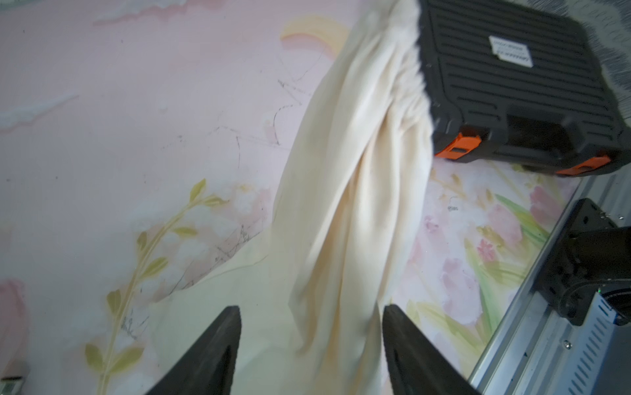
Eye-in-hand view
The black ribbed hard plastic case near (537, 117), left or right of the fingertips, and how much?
About 0.325 metres right.
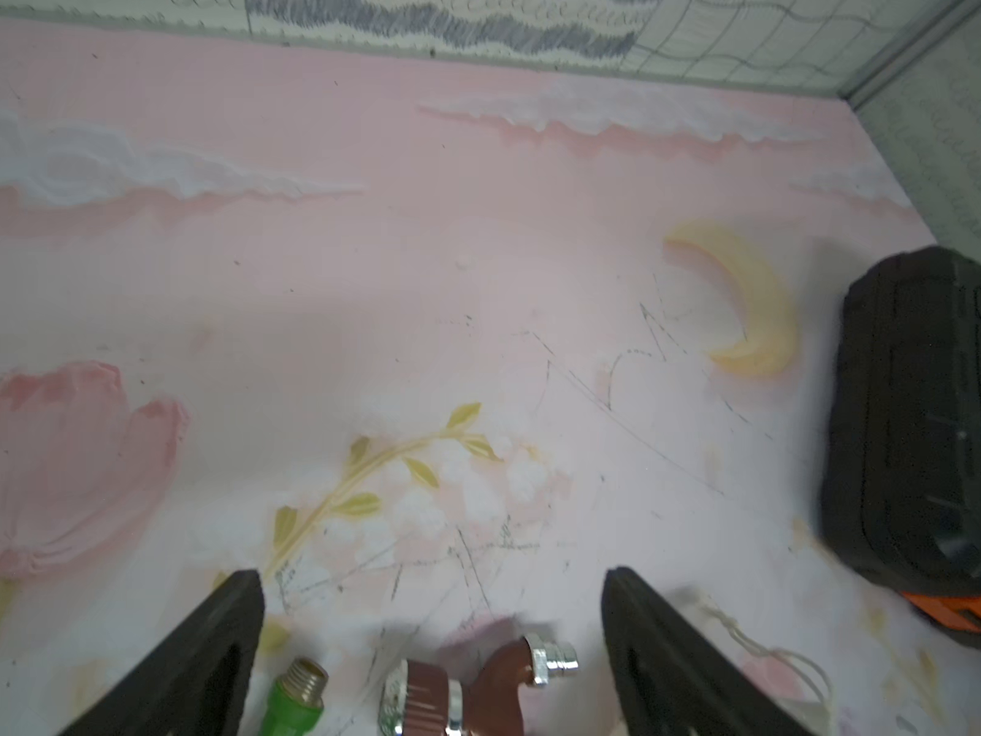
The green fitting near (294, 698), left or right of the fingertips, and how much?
About 0.068 metres left.
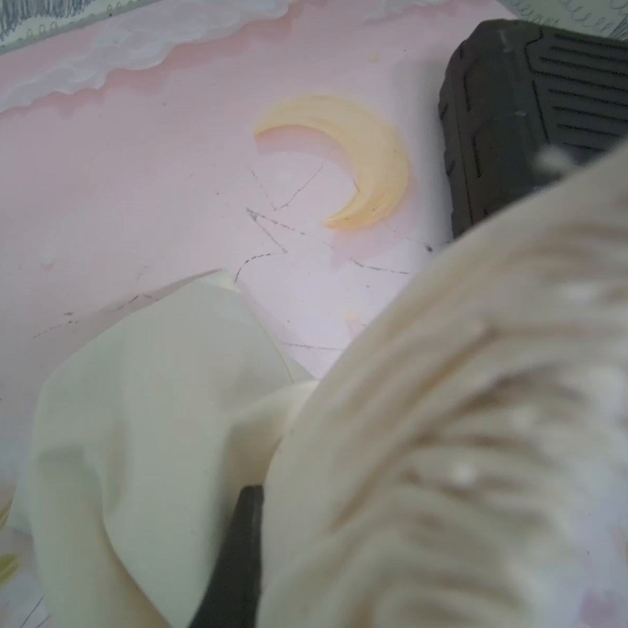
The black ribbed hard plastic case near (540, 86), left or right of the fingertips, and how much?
About 0.214 metres right.
